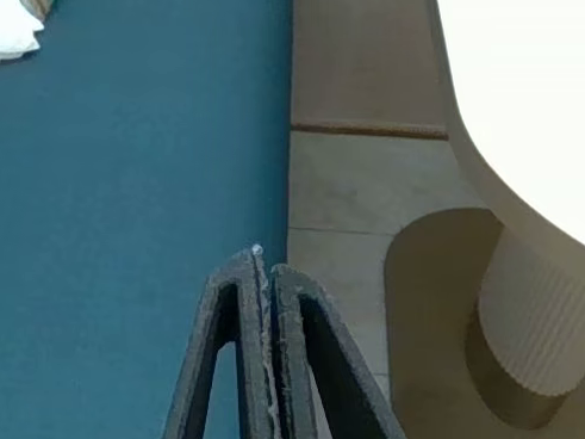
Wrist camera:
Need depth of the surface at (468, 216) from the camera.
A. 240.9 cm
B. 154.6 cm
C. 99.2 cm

B

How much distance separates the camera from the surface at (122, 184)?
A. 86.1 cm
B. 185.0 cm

A

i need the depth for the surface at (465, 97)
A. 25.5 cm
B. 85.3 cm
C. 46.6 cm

C

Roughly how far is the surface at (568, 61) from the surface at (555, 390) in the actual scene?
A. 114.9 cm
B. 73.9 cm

B

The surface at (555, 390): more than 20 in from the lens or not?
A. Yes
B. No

A

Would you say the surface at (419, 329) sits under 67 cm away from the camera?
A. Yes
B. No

B

